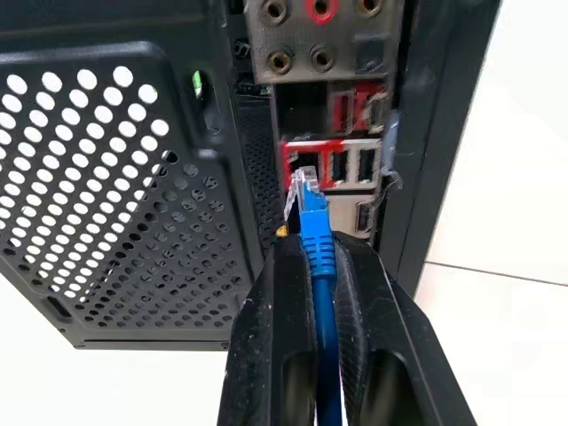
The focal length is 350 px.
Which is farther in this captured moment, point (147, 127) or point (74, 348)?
point (74, 348)

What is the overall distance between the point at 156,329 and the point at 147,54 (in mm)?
151

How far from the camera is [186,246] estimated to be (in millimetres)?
148

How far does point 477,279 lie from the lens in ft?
0.751

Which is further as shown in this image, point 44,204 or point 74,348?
point 74,348

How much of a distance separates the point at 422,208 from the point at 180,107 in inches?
3.61

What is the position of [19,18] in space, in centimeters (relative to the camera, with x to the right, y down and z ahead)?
(-6.8, -5.1, 9.0)

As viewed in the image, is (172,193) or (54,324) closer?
(172,193)

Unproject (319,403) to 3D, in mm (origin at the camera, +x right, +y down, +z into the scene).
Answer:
(8, 38, 68)

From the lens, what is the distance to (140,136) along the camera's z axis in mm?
113

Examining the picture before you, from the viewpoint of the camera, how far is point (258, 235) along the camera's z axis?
0.470 feet

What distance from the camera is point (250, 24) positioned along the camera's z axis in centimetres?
9.1

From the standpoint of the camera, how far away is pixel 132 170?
12.2 cm

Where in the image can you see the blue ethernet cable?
[315, 240]

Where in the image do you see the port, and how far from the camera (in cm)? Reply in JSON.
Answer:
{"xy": [304, 159], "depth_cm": 12.0}

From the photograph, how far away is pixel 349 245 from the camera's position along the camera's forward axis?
79mm

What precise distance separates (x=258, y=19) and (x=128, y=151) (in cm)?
6.0

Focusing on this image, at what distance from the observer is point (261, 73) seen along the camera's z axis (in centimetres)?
9.9
